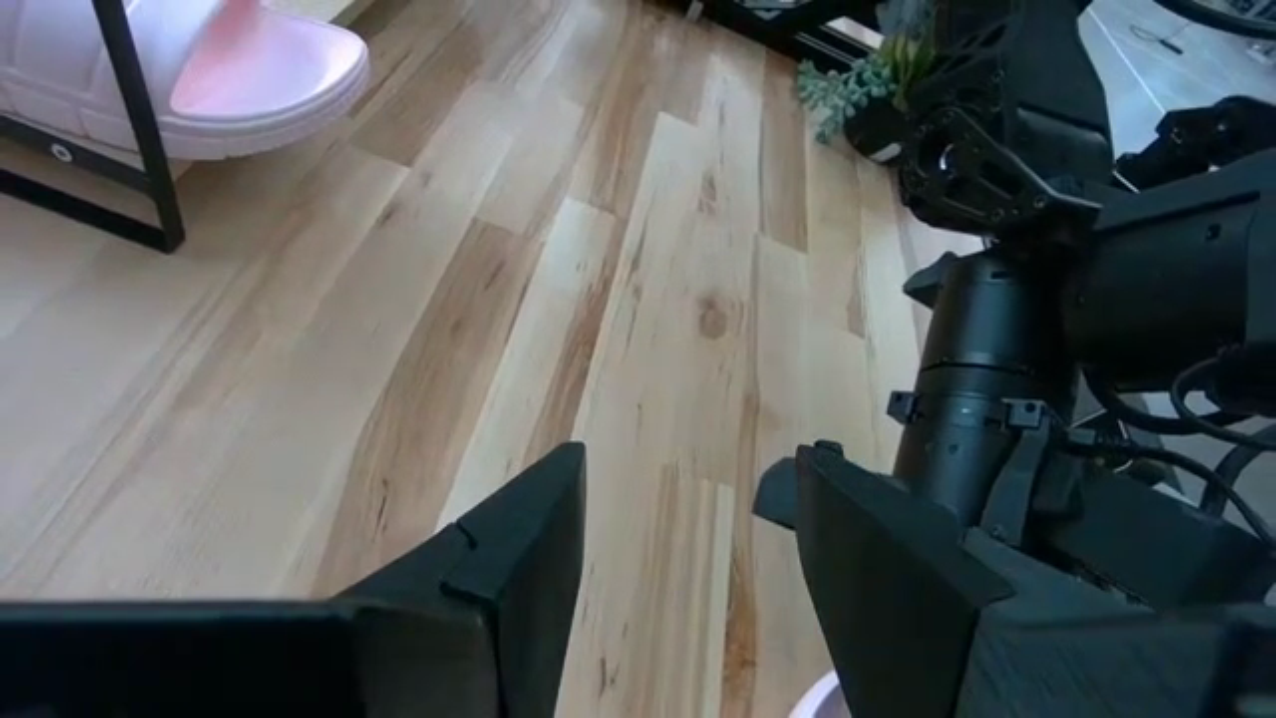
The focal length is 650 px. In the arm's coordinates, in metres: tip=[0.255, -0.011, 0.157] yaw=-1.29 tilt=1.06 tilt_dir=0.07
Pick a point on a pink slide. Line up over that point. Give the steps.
Pink slide: pixel (254, 70)
Spot straight below the gripper: (503, 698)
Gap right in the image ≈ -0.156 m
Gap up in the image ≈ 0.224 m
Image right, in the arm's axes = (cos(yaw), sin(yaw)) = (cos(-1.29), sin(-1.29)) = (0.277, -0.961)
Image up, in the arm's axes = (-sin(yaw), cos(yaw)) = (0.961, 0.277)
Move = gap right × image right + gap up × image up = -0.156 × (0.277, -0.961) + 0.224 × (0.961, 0.277) = (0.172, 0.212) m
Target = tip + move = (0.255, -0.011) + (0.172, 0.212) = (0.427, 0.201) m
Distance to move = √(0.172² + 0.212²) = 0.273 m
Lined up to begin with (within 0.02 m)? 0.273 ≥ 0.02, so no
